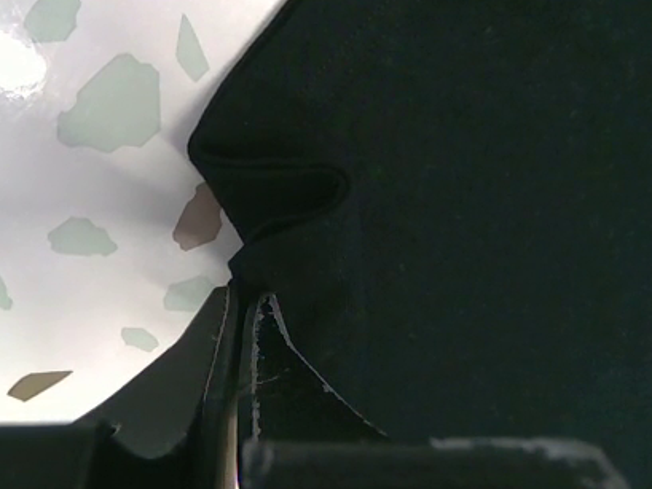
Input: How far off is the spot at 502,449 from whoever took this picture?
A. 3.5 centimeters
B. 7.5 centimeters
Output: A
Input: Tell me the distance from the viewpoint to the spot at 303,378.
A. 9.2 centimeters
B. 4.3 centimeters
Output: A
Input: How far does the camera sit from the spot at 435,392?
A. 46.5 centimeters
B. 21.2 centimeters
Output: B
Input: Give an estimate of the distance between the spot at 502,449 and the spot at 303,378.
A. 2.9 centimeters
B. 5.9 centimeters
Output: B
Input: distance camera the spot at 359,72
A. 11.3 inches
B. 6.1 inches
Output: B
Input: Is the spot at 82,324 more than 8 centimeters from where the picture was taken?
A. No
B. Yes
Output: B
